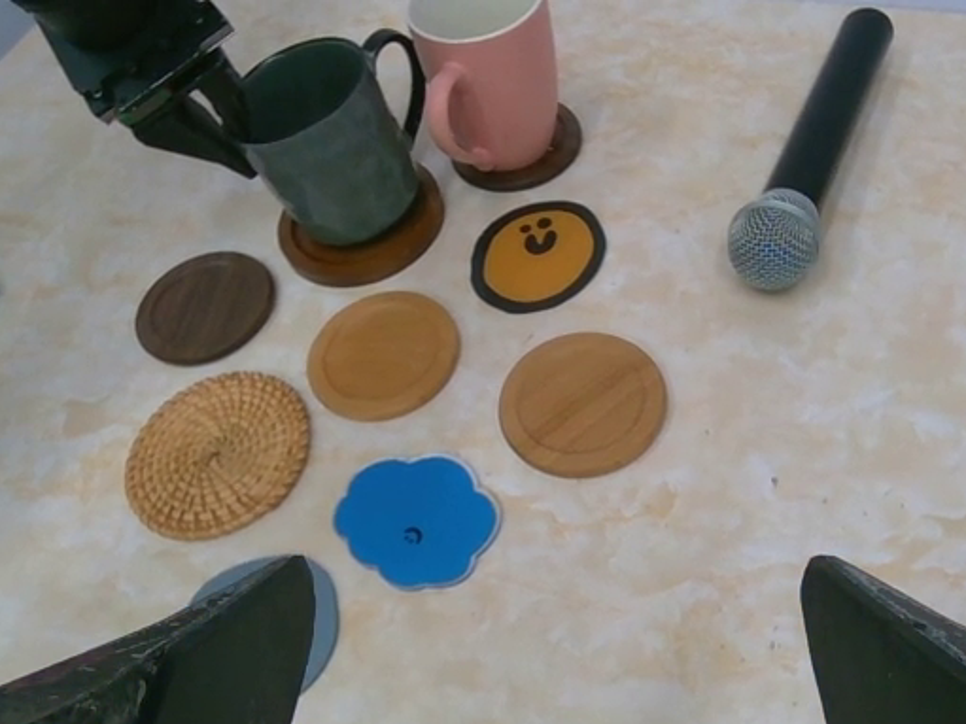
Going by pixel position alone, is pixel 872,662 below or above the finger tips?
Below.
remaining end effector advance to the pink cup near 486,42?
About 382 mm.
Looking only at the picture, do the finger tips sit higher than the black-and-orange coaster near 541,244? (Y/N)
N.
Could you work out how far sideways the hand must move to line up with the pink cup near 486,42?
Left: 46 mm.
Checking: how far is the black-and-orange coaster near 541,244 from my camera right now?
About 507 mm.
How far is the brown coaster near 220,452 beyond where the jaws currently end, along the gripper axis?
About 217 mm.
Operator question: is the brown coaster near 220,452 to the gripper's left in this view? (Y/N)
Y.
